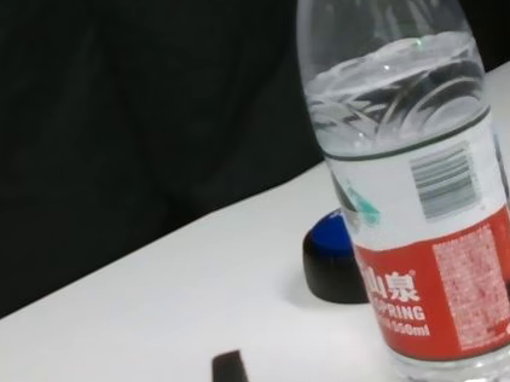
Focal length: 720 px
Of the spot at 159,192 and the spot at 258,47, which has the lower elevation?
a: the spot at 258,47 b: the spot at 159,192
b
